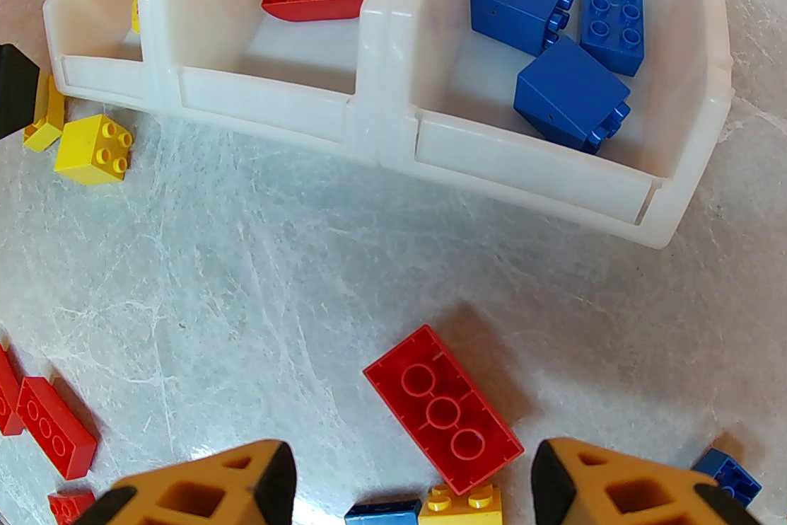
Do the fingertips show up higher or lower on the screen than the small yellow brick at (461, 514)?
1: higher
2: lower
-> 1
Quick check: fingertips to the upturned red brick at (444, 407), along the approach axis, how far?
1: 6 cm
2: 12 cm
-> 1
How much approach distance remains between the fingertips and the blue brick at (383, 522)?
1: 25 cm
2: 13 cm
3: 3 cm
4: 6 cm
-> 3
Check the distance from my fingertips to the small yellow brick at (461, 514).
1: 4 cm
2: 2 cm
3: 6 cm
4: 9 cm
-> 4
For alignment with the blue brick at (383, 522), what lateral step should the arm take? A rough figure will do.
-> Left 1 cm.
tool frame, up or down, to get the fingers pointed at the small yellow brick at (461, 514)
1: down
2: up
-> 1
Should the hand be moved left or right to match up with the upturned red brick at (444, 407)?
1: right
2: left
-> 1
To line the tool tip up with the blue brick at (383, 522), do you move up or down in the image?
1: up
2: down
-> 2
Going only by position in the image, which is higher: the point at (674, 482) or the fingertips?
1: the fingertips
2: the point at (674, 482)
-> 1
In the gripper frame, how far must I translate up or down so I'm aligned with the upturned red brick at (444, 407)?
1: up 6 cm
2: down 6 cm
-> 2
